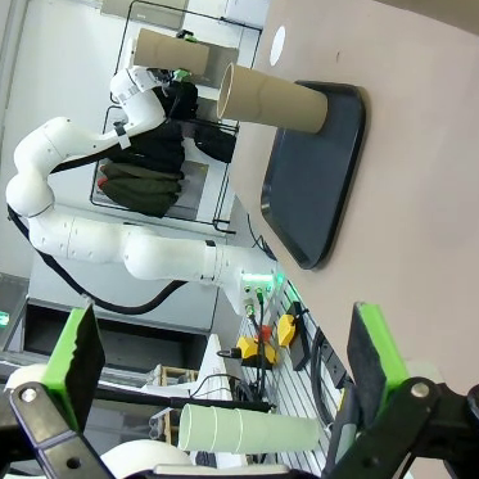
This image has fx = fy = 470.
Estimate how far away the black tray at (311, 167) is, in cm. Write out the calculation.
Physical size ≈ 26.7 cm
Edges: (286, 248), (336, 83)
Size in the image = √((336 - 286)² + (248 - 83)²) = 172 px
Depth = focal length × physical size / size in the image = 470 × 26.7 / 172 = 73.0 cm
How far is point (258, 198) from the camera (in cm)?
98.3
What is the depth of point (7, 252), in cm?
450.6
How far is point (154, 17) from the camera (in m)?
4.149
